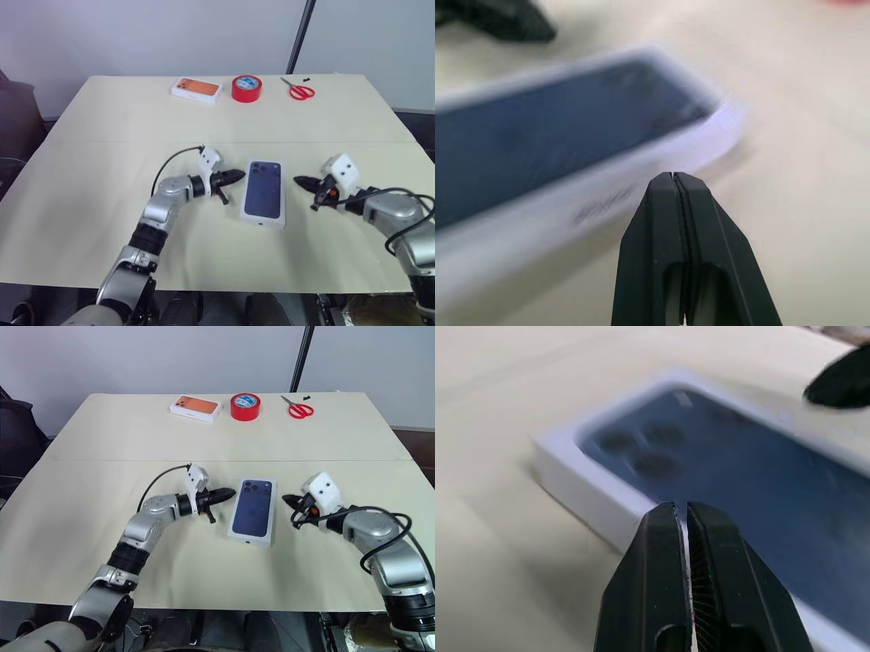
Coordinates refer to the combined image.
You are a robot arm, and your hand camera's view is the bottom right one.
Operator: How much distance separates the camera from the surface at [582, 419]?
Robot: 16 centimetres.
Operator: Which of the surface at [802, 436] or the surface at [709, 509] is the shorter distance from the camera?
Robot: The surface at [709, 509].
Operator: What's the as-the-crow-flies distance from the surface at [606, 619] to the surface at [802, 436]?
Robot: 15 centimetres.
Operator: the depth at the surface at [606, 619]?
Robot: 6 centimetres.
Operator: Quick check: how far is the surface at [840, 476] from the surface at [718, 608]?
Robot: 12 centimetres.
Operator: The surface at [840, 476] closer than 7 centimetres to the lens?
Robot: Nope.
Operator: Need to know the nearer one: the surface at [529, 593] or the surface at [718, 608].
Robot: The surface at [718, 608].
